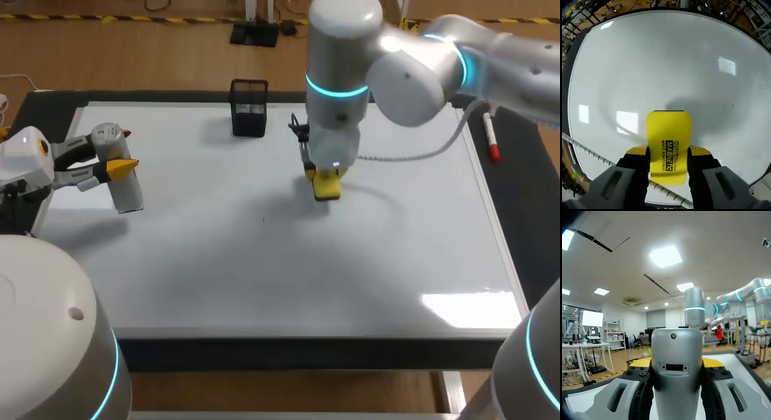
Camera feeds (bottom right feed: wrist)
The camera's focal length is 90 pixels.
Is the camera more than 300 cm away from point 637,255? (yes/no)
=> no
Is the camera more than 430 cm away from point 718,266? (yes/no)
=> no
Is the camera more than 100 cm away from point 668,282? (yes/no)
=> yes
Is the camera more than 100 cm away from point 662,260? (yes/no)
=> yes
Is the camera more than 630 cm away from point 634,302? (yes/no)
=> no
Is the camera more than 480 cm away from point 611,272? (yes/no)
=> no
